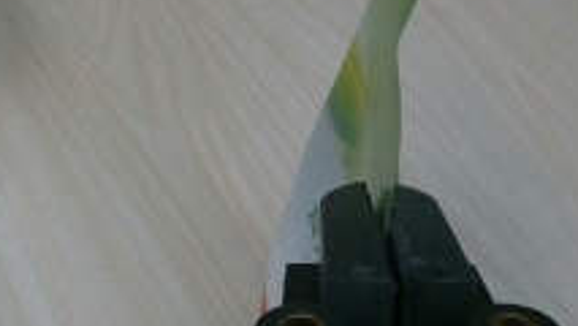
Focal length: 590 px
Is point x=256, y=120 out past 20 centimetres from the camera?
yes
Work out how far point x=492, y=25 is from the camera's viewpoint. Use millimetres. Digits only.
351
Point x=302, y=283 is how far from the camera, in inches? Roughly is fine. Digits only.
4
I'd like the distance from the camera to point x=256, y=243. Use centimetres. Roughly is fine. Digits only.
31
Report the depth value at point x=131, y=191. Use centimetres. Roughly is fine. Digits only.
33
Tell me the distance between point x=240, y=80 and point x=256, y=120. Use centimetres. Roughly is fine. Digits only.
3
